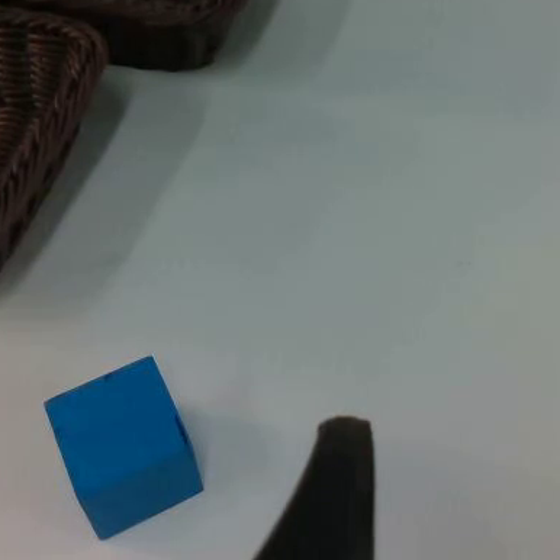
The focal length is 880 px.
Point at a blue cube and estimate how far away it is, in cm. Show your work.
Position in the image: (121, 435)
Edges: (95, 380), (152, 513)
Apparent span = sqrt((152 - 95)^2 + (513 - 380)^2) = 145 px
Physical span ≈ 6.4 cm
Distance from the camera = focal length * physical span / apparent span = 880 * 6.4 / 145 = 38.8 cm
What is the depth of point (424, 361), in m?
0.447
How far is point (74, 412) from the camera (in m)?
0.380
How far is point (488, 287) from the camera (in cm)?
47.6
